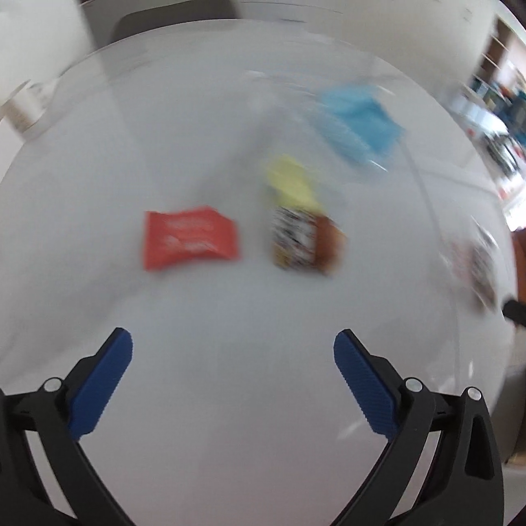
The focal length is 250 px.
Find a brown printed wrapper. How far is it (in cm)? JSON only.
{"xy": [307, 243], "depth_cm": 19.7}
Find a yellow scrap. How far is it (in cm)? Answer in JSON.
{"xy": [290, 183], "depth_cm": 21.2}
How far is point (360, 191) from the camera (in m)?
0.238
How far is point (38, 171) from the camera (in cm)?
29.0
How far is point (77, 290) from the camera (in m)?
0.215
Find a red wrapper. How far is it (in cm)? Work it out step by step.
Pixel: (190, 238)
Edges: (143, 242), (237, 234)
Apparent span = sqrt((237 - 143)^2 + (242 - 234)^2) = 94 px
Real span ≈ 8.3 cm
Depth = focal length * real span / apparent span = 250 * 8.3 / 94 = 22.1 cm
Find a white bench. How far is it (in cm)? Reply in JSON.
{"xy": [217, 318], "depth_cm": 20.0}
